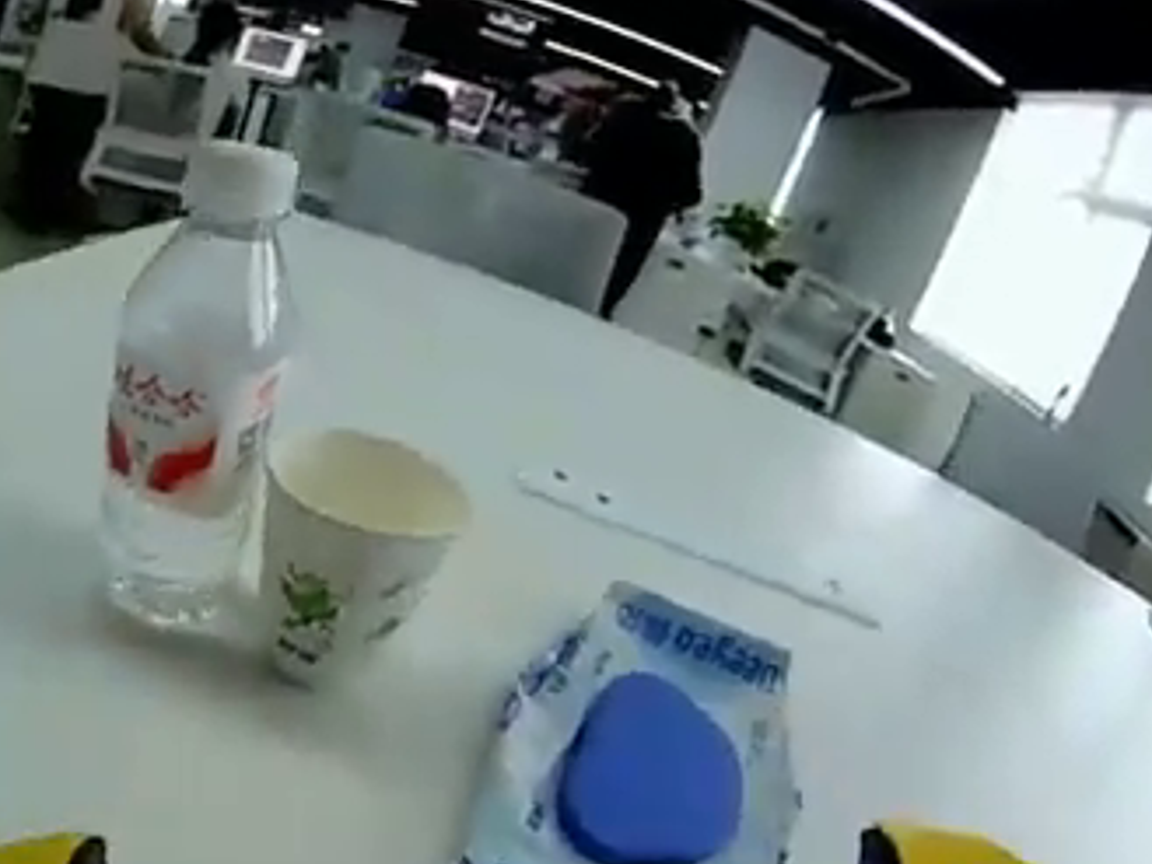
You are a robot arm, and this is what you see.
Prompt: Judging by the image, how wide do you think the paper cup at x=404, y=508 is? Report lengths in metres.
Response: 0.060 metres

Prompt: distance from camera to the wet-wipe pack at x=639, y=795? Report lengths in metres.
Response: 0.258 metres

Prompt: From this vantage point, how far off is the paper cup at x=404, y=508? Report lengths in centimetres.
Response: 26.2 centimetres

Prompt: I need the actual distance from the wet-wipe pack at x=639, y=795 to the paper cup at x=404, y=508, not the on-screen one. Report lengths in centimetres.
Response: 13.7 centimetres

